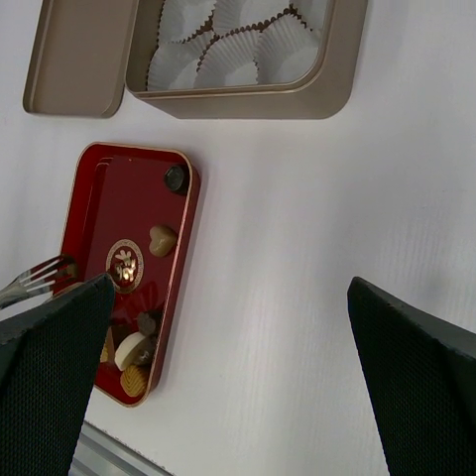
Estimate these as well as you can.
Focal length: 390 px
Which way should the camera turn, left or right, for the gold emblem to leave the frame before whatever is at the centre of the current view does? right
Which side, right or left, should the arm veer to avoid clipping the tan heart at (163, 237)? right
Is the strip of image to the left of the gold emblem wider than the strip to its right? no
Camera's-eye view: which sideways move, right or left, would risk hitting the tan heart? left
